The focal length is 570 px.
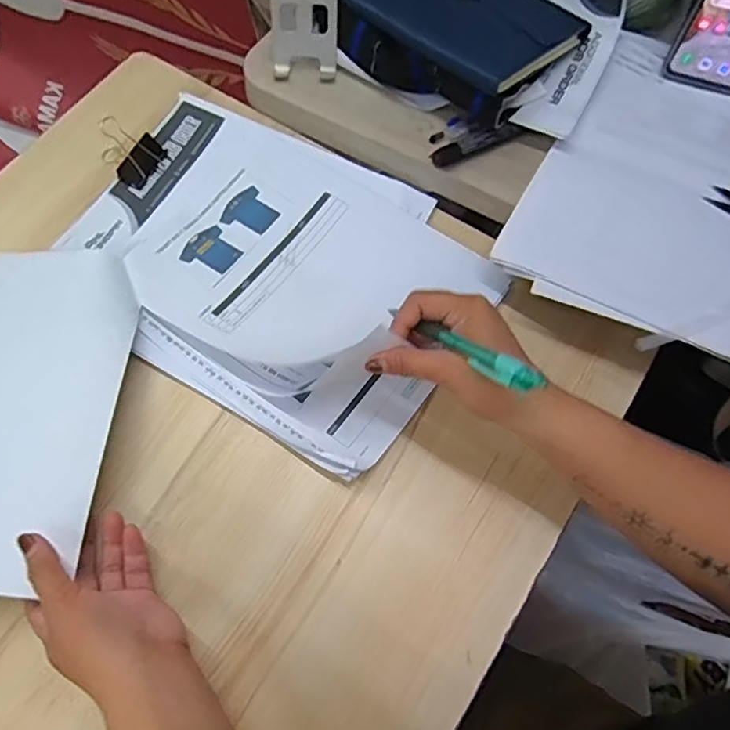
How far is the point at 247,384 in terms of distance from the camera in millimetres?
460

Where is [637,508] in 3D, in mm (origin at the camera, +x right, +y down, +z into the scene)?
(169, 92, 370)

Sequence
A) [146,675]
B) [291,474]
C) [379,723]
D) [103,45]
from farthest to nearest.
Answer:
[103,45], [291,474], [379,723], [146,675]

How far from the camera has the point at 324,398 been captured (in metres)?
0.458

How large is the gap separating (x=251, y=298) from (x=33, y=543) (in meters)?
0.248

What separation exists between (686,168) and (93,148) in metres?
0.535

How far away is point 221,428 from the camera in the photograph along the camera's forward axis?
1.488 feet

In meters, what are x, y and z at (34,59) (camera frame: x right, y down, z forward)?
(-0.829, -0.757, 1.417)

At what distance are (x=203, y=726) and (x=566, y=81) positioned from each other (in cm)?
58.6

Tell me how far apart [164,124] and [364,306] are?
0.928ft

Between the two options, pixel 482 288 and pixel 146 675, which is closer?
pixel 146 675

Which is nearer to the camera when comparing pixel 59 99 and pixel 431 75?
pixel 431 75

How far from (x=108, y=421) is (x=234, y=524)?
13.0 centimetres

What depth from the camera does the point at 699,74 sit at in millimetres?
560

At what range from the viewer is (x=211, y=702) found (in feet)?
1.022

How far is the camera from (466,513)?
441 mm

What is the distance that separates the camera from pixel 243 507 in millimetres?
430

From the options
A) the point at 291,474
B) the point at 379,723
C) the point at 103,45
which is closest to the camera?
the point at 379,723

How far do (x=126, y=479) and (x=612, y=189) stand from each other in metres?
0.467

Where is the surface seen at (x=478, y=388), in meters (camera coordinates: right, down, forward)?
(0.071, 0.017, 0.376)

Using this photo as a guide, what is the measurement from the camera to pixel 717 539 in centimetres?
35.2

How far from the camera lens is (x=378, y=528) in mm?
433
